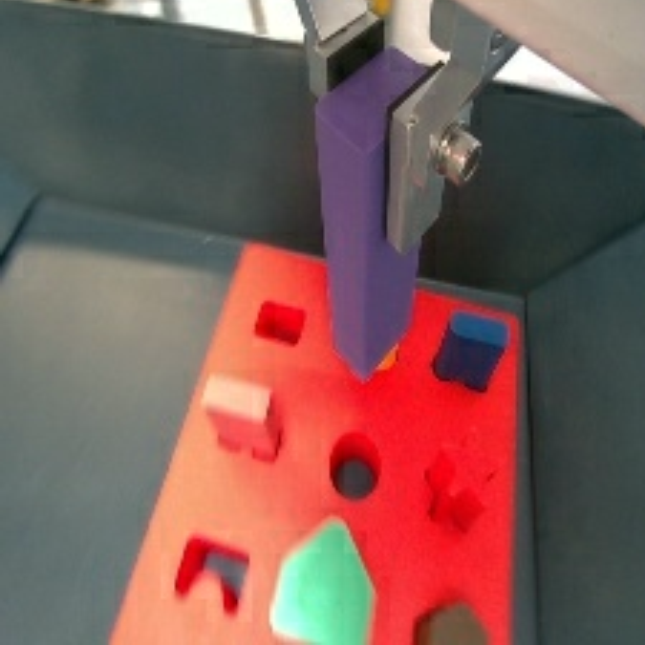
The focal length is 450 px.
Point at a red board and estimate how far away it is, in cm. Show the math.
Location: (242, 503)
Opposite edges: (178, 445), (514, 455)
Size in pixels = sqrt((514 - 178)^2 + (455 - 445)^2) = 336 px
Physical size ≈ 23.4 cm
Depth = focal length * physical size / size in pixels = 450 * 23.4 / 336 = 31.3 cm
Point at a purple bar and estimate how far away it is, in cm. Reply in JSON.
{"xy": [371, 285], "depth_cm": 16.3}
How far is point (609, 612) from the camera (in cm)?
28.3
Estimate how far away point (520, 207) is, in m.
0.37
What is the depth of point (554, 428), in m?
0.35
